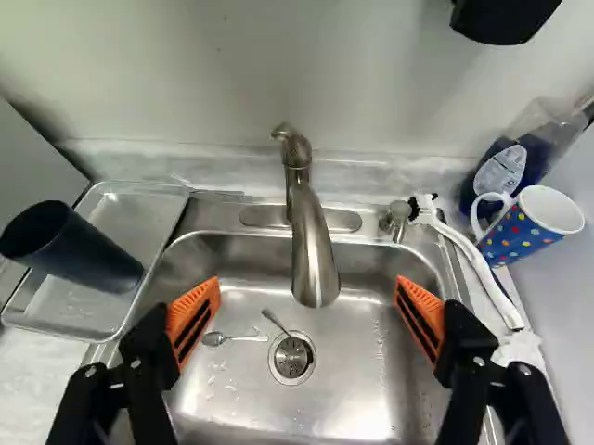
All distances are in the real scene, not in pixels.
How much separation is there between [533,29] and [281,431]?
701 mm

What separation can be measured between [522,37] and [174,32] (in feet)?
1.381

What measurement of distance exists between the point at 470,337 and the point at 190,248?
489mm

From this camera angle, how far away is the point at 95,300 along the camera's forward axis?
39.3cm

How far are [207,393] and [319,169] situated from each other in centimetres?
54.2

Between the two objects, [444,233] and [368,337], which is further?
[368,337]

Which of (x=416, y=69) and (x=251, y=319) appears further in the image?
(x=251, y=319)

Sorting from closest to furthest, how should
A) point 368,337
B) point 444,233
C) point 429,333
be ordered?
point 429,333, point 444,233, point 368,337

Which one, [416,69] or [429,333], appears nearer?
[429,333]

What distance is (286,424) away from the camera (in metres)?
0.450

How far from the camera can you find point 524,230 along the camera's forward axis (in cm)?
31.9

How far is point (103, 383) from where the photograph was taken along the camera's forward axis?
9.9cm

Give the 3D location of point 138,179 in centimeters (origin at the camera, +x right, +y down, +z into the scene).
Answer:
(-39.5, -12.6, 52.4)

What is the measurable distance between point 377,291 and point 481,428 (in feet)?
1.641

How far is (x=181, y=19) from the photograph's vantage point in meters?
0.293

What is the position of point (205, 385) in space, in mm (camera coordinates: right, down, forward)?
(-218, 338, 484)

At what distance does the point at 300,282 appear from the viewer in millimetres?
215

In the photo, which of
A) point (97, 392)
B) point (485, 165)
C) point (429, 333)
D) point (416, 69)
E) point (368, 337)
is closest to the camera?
point (97, 392)

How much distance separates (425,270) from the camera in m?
0.433

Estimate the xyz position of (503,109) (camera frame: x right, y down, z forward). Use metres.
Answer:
(0.333, -0.205, 0.360)

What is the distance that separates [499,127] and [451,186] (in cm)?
12.6

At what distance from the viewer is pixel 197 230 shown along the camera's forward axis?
473 mm

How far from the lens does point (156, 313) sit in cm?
12.3
